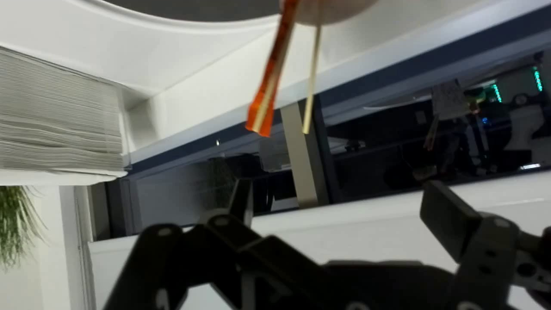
From this vantage point, how far off is point [72, 293]? Tell me briefly.
Point [72, 293] sits about 106.8 cm away.
What depth does the camera see point [53, 195] at? Tell me briefly.
I'd say 111.3 cm.
Give me the range from the camera to point [503, 187]. Tell me briefly.
I'd say 43.0 cm.
How far away from the viewer does point [393, 68] sit? Tell me briefly.
Depth: 58.8 cm.
